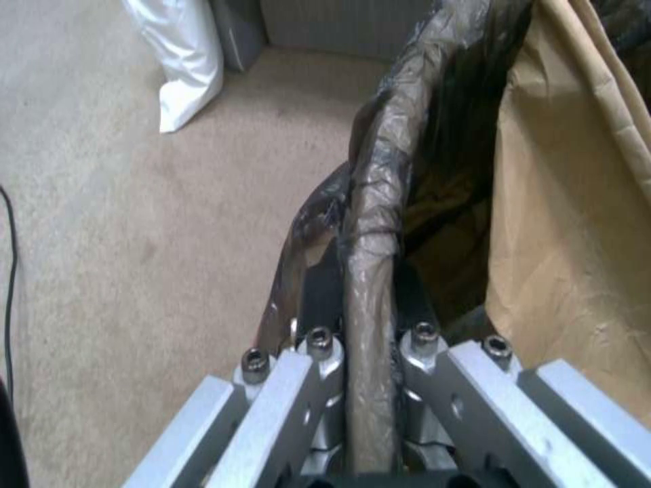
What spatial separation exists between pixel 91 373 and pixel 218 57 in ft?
1.71

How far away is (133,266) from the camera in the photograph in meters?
0.59

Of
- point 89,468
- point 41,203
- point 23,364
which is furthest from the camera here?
point 41,203

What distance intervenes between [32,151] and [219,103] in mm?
423

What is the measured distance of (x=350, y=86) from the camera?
73.2cm

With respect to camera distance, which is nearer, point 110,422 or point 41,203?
point 110,422

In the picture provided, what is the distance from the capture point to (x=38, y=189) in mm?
684

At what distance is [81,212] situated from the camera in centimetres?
65.1

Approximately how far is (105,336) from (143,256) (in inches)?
4.64

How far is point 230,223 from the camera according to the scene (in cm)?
61.2

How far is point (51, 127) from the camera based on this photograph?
2.502 ft

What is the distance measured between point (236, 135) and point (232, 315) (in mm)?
310

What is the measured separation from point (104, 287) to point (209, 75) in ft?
1.25

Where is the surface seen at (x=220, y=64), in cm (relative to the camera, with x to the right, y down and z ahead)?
(-23.2, -30.3, 73.0)

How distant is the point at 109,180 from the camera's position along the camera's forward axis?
2.230 ft

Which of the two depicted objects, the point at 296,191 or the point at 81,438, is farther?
the point at 296,191

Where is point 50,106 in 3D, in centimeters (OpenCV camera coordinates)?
(-66.7, -25.8, 79.6)

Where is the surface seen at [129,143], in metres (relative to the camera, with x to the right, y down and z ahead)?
(-0.428, -0.171, 0.721)

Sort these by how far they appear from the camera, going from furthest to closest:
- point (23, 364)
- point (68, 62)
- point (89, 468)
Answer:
1. point (68, 62)
2. point (23, 364)
3. point (89, 468)

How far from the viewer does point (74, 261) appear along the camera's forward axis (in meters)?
0.60

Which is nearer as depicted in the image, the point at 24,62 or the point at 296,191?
the point at 296,191

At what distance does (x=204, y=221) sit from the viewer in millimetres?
619

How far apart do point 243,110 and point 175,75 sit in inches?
5.88
